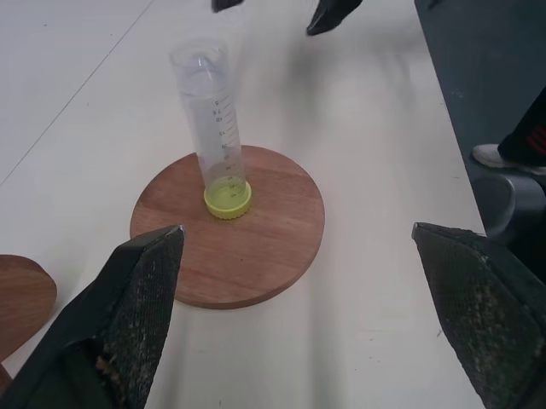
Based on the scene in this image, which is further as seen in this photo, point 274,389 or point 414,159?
point 414,159

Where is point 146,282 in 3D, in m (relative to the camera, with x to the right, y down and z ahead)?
(-0.028, 0.017, 0.074)

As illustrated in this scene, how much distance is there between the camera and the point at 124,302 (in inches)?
2.50

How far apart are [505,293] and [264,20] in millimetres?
472

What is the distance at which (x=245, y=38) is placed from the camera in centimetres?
42.0

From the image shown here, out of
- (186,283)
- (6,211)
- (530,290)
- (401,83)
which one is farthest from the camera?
(401,83)

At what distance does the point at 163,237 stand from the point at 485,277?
2.99 inches

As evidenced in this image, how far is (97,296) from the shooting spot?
2.49 inches

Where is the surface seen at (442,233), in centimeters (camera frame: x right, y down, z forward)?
(4.5, 0.7, 9.0)

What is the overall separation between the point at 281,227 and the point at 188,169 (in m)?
0.094

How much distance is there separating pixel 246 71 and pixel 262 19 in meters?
0.129

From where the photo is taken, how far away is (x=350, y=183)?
26.8 cm

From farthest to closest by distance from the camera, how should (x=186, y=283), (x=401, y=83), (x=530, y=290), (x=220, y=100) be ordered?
(x=401, y=83) → (x=186, y=283) → (x=220, y=100) → (x=530, y=290)

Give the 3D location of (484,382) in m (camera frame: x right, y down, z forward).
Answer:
(0.044, 0.037, 0.069)

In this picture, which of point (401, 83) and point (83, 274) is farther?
point (401, 83)

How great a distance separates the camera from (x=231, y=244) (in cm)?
22.8

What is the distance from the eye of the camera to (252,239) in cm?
23.0

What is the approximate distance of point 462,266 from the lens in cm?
7.7

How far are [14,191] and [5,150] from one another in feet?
0.199

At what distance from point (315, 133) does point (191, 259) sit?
0.528 feet

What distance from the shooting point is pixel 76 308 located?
6.1 cm

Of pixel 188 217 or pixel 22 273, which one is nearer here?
pixel 22 273

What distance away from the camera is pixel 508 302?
63mm
